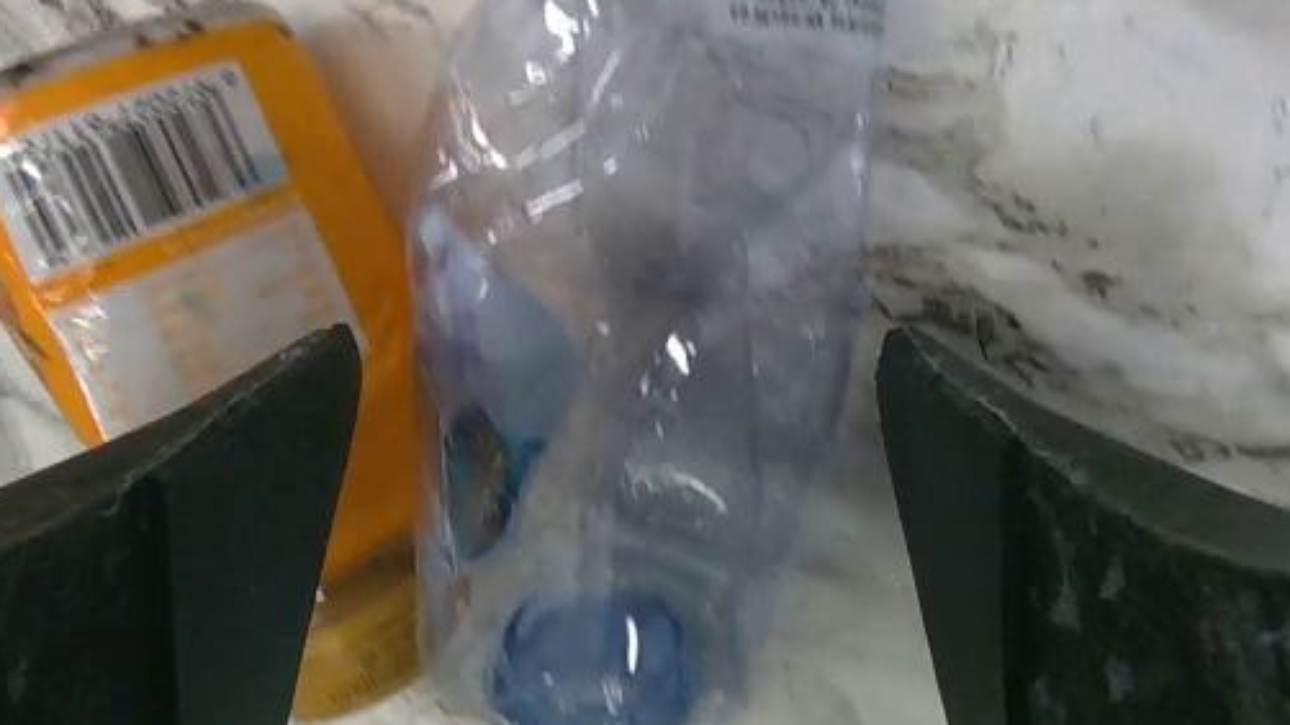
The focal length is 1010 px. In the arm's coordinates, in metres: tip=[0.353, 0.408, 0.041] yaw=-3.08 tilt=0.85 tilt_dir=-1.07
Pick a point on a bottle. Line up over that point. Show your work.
Bottle: pixel (636, 227)
Spot straight below the gripper: (613, 355)
Gap right in the image ≈ 0.006 m
Gap up in the image ≈ 0.020 m
Image right, in the arm's axes = (cos(yaw), sin(yaw)) = (cos(-3.08), sin(-3.08)) = (-0.998, -0.062)
Image up, in the arm's axes = (-sin(yaw), cos(yaw)) = (0.062, -0.998)
Move = gap right × image right + gap up × image up = 0.006 × (-0.998, -0.062) + 0.020 × (0.062, -0.998) = (-0.005, -0.020) m
Goal = tip + move = (0.353, 0.408) + (-0.005, -0.020) = (0.348, 0.388) m
Length of the move = √((-0.005)² + (-0.020)²) = 0.021 m
Lined up before moving (within 0.02 m)? 0.021 ≥ 0.02, so no
